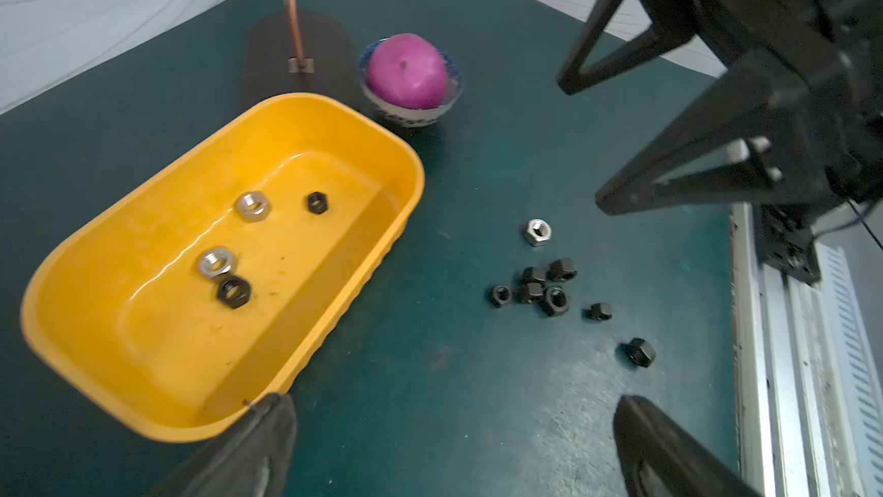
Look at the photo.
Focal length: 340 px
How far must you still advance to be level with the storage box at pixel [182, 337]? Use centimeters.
12.5 centimeters or so.
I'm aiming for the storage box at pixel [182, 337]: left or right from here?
left
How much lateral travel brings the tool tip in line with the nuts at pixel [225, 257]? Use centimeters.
Looks like 18.6 centimeters to the left.
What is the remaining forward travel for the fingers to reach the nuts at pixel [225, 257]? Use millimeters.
Roughly 174 millimeters.
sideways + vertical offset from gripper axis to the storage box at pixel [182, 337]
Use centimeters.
Move 19.9 centimeters to the left and 9.6 centimeters down.
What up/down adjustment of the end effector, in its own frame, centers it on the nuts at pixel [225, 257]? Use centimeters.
The TCP, moving up or down in the end effector's frame to center on the nuts at pixel [225, 257], needs to go 6.2 centimeters down.
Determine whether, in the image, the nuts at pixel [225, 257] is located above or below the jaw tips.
The nuts at pixel [225, 257] appears above the jaw tips in the image.
